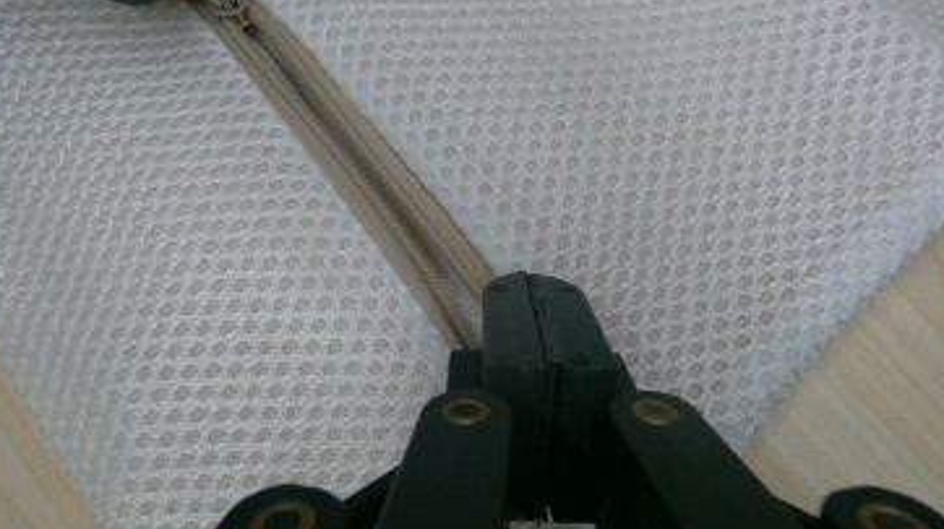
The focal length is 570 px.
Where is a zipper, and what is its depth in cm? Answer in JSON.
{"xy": [345, 121], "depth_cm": 12.7}
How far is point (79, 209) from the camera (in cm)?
12.6
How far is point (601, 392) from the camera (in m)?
0.073
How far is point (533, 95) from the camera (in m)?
0.126
